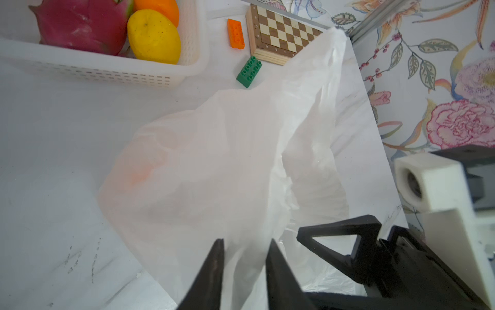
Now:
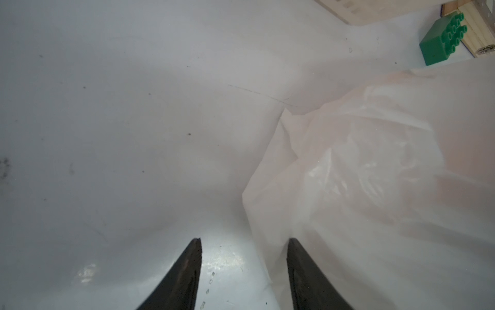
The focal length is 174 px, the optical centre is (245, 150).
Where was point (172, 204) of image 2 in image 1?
[70, 205]
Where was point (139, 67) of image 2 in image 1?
[42, 148]
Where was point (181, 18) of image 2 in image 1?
[61, 121]
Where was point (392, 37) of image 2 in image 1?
[210, 83]
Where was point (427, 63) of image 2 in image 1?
[246, 87]
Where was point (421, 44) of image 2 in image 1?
[237, 78]
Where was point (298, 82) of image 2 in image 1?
[140, 128]
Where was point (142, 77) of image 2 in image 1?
[45, 152]
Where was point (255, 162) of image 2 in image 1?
[119, 174]
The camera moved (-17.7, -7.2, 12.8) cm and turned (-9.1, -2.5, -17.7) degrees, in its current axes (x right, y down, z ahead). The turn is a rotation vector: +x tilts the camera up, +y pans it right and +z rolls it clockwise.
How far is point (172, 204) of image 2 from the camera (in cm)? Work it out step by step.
Match in image 1: (70, 205)
Lens distortion: small
Corrected for the turn = (70, 205) rotated by (9.1, 2.5, 17.7) degrees = (83, 124)
Parallax in x = 83 - 172 = -89 px
Pixels from centre = 83 - 245 = -162 px
Depth = (focal length * move right - pixels from centre * move ahead) / parallax = (174 * (-17.7) - (-162) * 12.8) / (-89) = (-3079.8 - (-2073.6)) / (-89) = -1006.2 / (-89) = 11.3 cm
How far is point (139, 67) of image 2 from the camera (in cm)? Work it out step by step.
Match in image 1: (42, 148)
Lens distortion: small
Corrected for the turn = (42, 148) rotated by (9.1, 2.5, 17.7) degrees = (65, 61)
Parallax in x = 65 - 139 = -74 px
Pixels from centre = 65 - 245 = -180 px
Depth = (focal length * move right - pixels from centre * move ahead) / parallax = (174 * (-17.7) - (-180) * 12.8) / (-74) = (-3079.8 - (-2304)) / (-74) = -775.8 / (-74) = 10.5 cm
